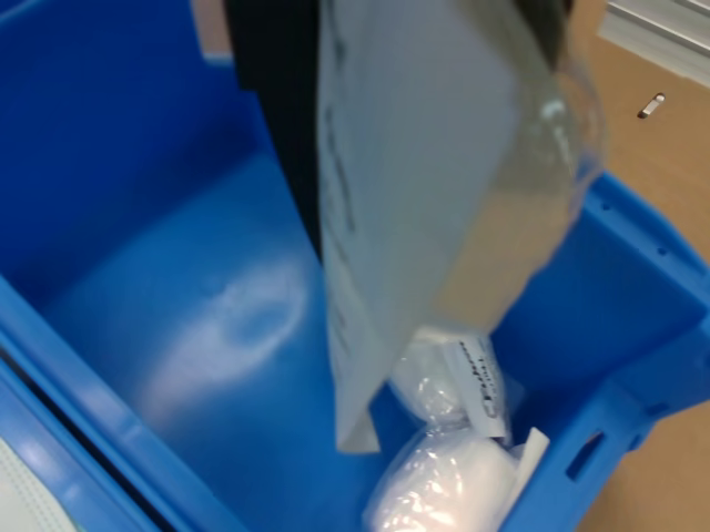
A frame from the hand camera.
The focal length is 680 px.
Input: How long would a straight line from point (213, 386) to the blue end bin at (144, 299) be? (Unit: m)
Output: 0.050 m.
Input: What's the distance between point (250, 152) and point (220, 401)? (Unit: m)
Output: 0.123 m.
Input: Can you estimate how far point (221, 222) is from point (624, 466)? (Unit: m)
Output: 0.203 m.
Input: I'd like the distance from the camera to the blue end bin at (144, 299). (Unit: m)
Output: 0.295 m.
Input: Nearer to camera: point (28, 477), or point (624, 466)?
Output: Point (28, 477).
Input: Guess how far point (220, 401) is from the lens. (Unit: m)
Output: 0.278 m.
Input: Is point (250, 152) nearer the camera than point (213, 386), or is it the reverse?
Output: Point (213, 386).
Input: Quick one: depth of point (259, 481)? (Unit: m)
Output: 0.264 m.
